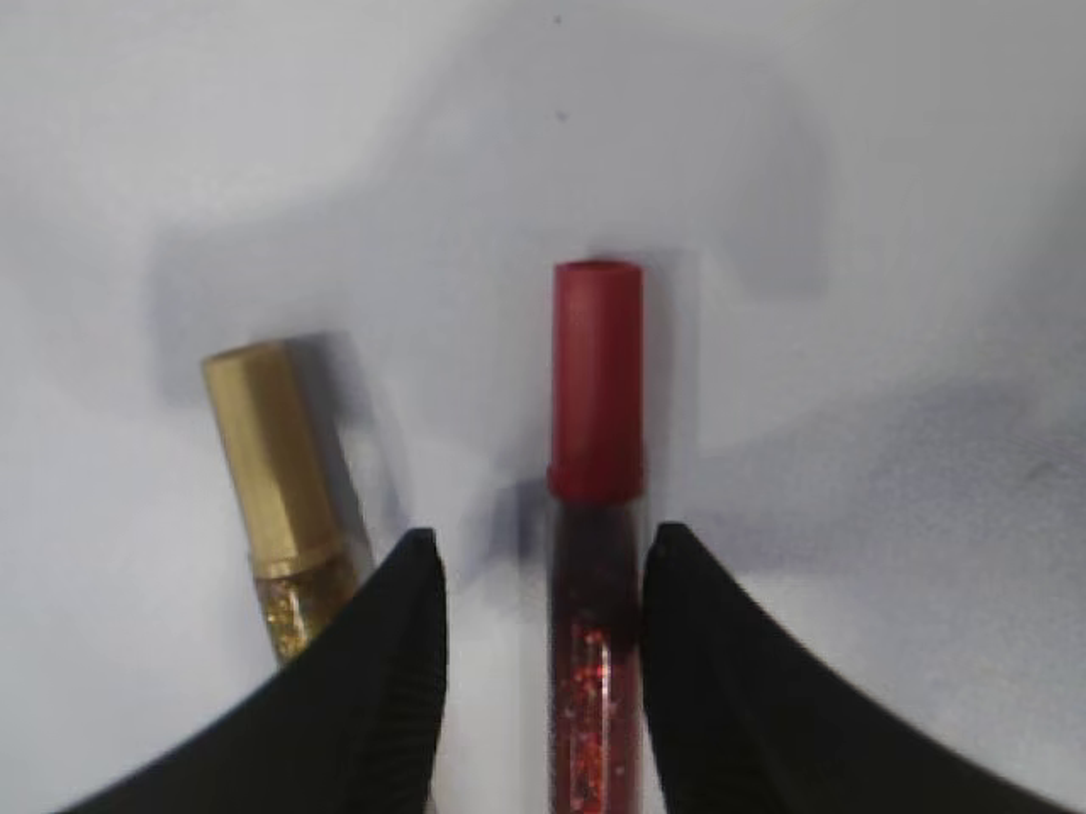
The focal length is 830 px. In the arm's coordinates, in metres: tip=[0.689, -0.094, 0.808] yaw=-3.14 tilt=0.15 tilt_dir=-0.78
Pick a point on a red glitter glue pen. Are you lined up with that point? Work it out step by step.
Red glitter glue pen: pixel (594, 511)
Spot straight below the gripper: (538, 550)
Offset right in the picture ≈ 0.008 m
Offset up in the picture ≈ 0.009 m
Picture right, in the arm's axes = (cos(yaw), sin(yaw)) = (cos(-3.14), sin(-3.14)) = (-1.000, -0.002)
Picture up, in the arm's axes = (-sin(yaw), cos(yaw)) = (0.002, -1.000)
Move = offset right × picture right + offset up × picture up = 0.008 × (-1.000, -0.002) + 0.009 × (0.002, -1.000) = (-0.008, -0.009) m
New position = tip + move = (0.689, -0.094) + (-0.008, -0.009) = (0.681, -0.103) m
Length of the move = √((-0.008)² + (-0.009)²) = 0.012 m
Lined up (within 0.02 m)? 0.012 < 0.02, so yes
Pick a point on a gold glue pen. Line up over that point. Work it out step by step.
Gold glue pen: pixel (285, 492)
Spot straight below the gripper: (538, 550)
Offset right in the picture ≈ -0.035 m
Offset up in the picture ≈ 0.009 m
Picture right, in the arm's axes = (cos(yaw), sin(yaw)) = (cos(-3.14), sin(-3.14)) = (-1.000, -0.002)
Picture up, in the arm's axes = (-sin(yaw), cos(yaw)) = (0.002, -1.000)
Move = offset right × picture right + offset up × picture up = -0.035 × (-1.000, -0.002) + 0.009 × (0.002, -1.000) = (0.035, -0.009) m
New position = tip + move = (0.689, -0.094) + (0.035, -0.009) = (0.724, -0.103) m
Length of the move = √(0.035² + (-0.009)²) = 0.036 m
Lined up before the move (within 0.02 m)? 0.036 ≥ 0.02, so no
